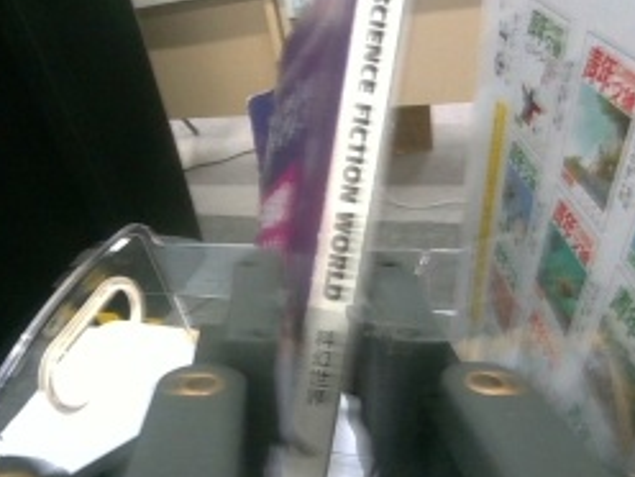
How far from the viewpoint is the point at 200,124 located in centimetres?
248.7

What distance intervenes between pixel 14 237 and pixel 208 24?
762 mm

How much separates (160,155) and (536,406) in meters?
1.360

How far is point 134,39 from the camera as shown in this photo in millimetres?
1179

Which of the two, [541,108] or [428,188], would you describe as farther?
[428,188]

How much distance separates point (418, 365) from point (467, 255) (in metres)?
0.163

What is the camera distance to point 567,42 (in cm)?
13.5

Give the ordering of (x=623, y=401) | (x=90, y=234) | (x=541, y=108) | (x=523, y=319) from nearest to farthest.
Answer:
(x=623, y=401) → (x=541, y=108) → (x=523, y=319) → (x=90, y=234)

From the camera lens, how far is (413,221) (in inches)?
65.24

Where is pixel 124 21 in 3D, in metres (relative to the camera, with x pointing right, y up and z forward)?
(-0.409, 0.458, 1.155)

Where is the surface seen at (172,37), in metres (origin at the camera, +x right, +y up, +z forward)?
(-0.416, 0.576, 1.578)

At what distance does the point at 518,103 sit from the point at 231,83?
154.1cm

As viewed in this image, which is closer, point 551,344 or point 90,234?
point 551,344

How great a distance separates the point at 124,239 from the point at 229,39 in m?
1.352

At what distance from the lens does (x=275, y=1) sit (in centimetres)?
140.8

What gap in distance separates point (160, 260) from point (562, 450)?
28.8cm

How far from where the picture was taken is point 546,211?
15.2 cm

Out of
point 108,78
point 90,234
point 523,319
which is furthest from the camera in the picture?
point 90,234

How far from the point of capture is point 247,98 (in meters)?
1.639

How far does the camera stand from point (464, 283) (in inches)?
9.40

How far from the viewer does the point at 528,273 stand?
0.168 m

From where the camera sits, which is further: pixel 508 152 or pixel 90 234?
pixel 90 234

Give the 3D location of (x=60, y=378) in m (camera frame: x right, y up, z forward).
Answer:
(-0.125, -0.068, 0.258)
